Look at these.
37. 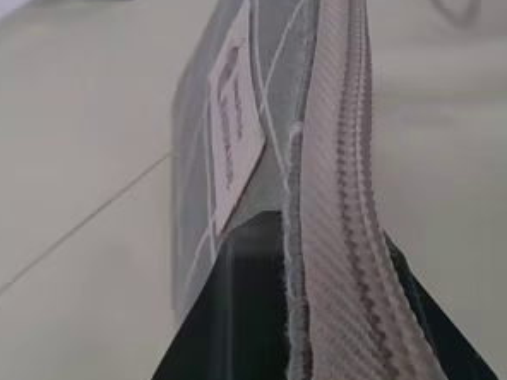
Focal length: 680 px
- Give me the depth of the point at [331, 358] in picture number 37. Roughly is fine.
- 6 centimetres.
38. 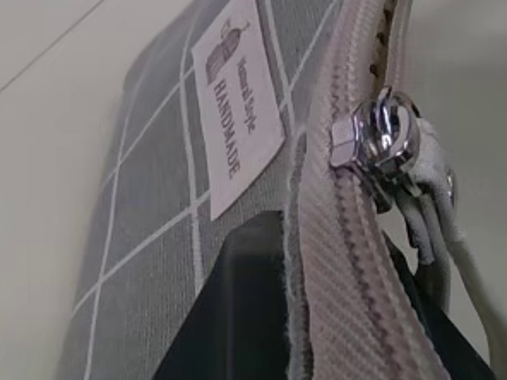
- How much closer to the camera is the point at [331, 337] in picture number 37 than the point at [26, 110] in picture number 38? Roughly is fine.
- 21 centimetres.
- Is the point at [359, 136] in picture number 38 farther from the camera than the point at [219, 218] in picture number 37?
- No.
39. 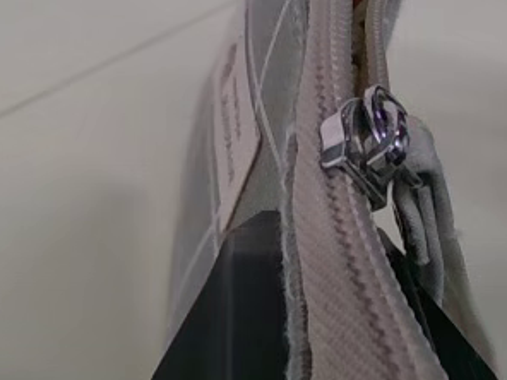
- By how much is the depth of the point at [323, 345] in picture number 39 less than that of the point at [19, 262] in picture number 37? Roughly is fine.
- 24 centimetres.
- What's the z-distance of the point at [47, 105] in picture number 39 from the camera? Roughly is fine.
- 31 centimetres.
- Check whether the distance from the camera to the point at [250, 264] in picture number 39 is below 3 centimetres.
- No.
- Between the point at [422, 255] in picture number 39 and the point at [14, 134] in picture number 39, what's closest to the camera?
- The point at [422, 255] in picture number 39.
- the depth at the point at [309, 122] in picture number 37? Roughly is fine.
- 8 centimetres.
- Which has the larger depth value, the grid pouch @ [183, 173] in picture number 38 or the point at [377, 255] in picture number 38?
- The grid pouch @ [183, 173] in picture number 38.
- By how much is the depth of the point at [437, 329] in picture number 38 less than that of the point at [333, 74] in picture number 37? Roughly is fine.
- 2 centimetres.
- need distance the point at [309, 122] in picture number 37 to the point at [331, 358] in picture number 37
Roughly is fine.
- 3 centimetres.
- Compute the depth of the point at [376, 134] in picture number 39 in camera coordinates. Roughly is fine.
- 8 centimetres.
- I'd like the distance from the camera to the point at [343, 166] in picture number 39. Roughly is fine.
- 7 centimetres.
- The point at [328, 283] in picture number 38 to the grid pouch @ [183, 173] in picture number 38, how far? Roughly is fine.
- 9 centimetres.
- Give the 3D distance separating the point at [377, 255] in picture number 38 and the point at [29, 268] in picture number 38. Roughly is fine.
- 15 centimetres.
